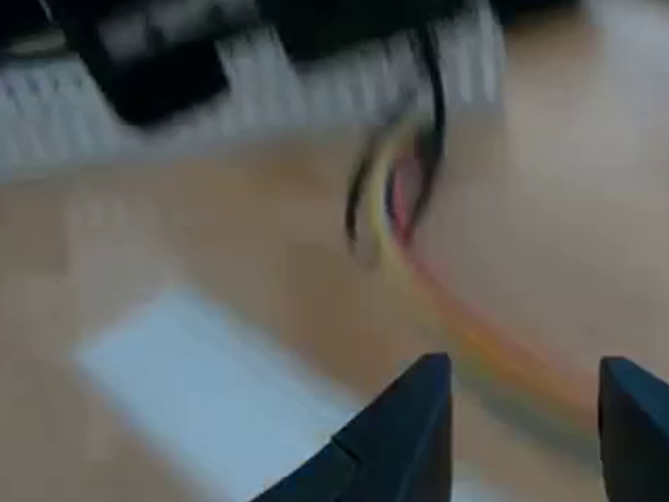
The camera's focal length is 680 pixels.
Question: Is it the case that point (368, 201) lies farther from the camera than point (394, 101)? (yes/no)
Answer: No

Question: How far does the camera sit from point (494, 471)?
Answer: ~20.5 centimeters

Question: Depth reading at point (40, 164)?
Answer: ~44.4 centimeters

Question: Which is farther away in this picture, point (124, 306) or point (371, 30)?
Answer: Point (124, 306)

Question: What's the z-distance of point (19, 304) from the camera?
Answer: ~33.6 centimeters

